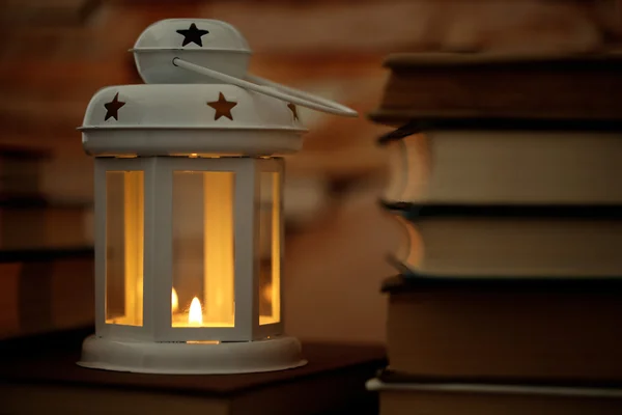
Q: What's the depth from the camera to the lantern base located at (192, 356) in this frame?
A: 100.3 cm
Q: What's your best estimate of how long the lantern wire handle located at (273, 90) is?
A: 11.4 cm
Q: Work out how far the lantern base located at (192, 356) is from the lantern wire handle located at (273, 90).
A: 16.2 cm
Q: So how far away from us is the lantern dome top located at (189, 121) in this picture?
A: 100.1 cm
